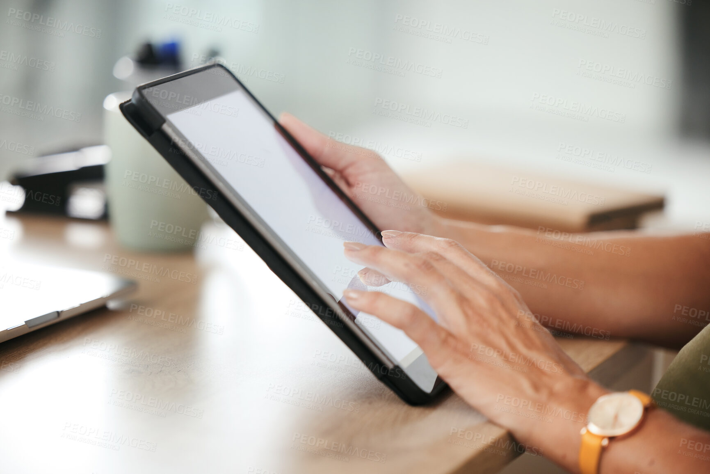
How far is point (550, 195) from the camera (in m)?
1.277
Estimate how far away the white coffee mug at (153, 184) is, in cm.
116.0
